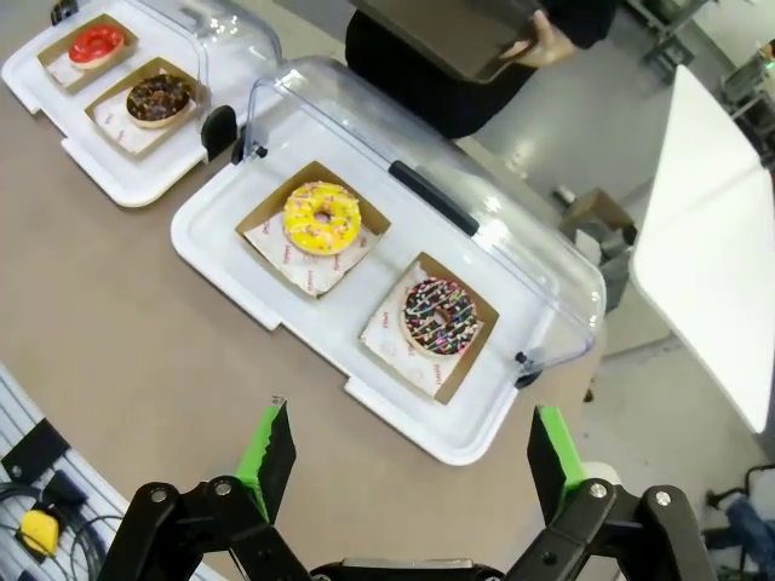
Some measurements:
Measured across, the yellow donut at pixel (316, 200) comes to 91 mm.
